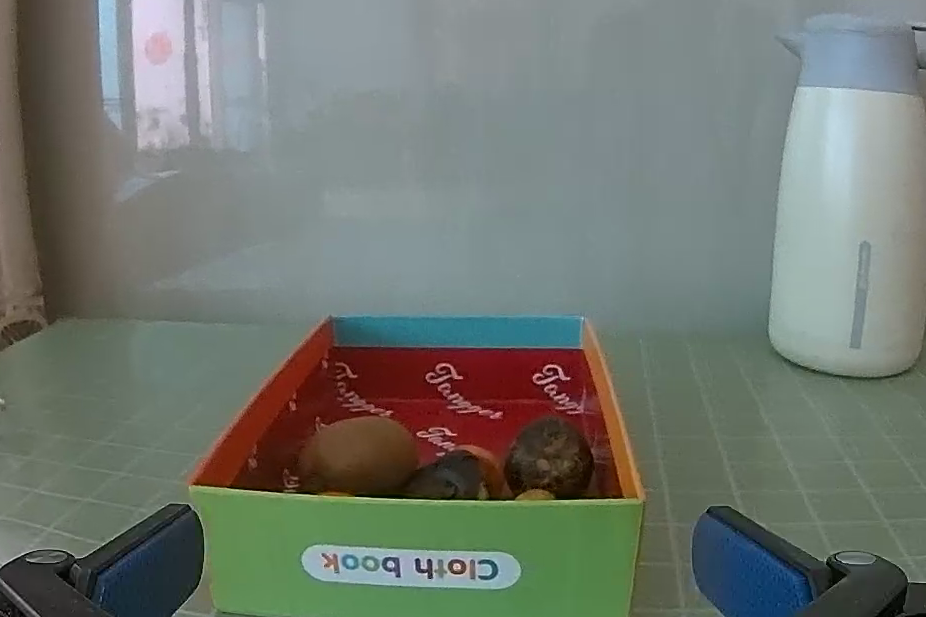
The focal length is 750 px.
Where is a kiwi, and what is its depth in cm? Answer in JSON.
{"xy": [359, 455], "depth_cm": 32.2}
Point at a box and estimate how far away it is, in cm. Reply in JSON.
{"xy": [420, 564], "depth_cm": 25.4}
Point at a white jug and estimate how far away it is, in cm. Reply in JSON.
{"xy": [853, 239], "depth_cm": 46.8}
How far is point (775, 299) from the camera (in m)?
0.541
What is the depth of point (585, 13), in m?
0.582
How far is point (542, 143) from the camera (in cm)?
61.8
